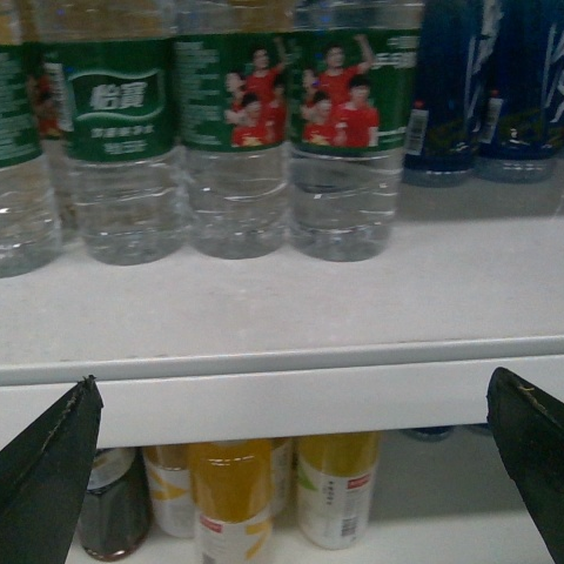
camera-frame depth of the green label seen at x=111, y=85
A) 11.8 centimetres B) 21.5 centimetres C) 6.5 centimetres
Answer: B
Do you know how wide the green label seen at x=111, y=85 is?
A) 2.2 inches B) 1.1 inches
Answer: A
